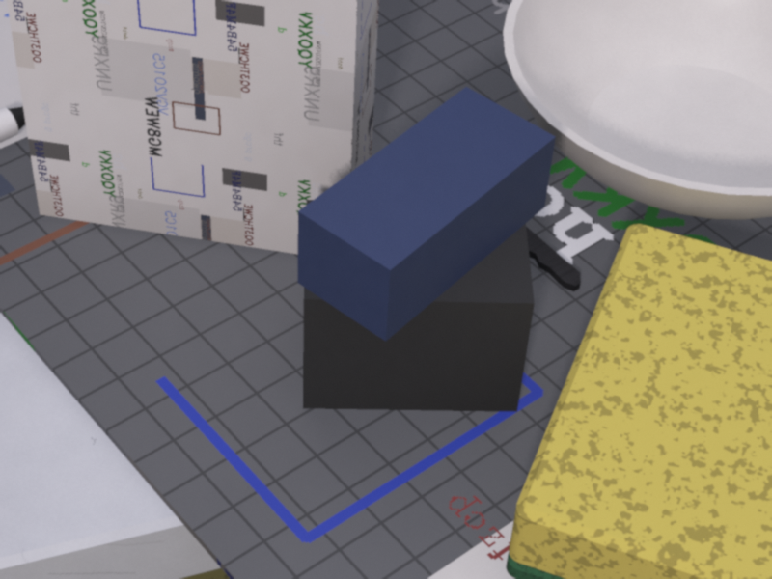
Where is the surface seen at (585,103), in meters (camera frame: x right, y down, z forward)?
(0.064, -0.060, 0.519)

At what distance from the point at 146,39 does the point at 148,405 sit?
0.320 feet

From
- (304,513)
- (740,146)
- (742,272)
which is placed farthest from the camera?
(740,146)

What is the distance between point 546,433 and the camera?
397mm

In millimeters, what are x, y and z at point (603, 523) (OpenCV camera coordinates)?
(51, 55, 377)

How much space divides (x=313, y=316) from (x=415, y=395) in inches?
1.61

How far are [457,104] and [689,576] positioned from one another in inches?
5.26

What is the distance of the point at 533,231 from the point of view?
1.590 ft

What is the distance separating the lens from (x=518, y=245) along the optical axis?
41.9 cm

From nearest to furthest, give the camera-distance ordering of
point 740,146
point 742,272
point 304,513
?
point 304,513 → point 742,272 → point 740,146

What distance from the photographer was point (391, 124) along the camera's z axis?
516mm

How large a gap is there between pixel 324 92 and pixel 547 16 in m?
0.12

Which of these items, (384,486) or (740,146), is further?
(740,146)

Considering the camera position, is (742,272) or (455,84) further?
(455,84)

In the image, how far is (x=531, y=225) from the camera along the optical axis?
486mm

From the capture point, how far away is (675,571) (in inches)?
14.65

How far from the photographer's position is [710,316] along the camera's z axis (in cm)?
42.5

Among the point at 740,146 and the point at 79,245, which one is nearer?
the point at 79,245

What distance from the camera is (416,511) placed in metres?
0.41

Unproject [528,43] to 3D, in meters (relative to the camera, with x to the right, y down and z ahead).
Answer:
(0.045, -0.077, 0.505)

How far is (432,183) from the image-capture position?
39.7 cm

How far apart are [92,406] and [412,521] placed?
0.09m

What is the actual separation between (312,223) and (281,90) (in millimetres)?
57
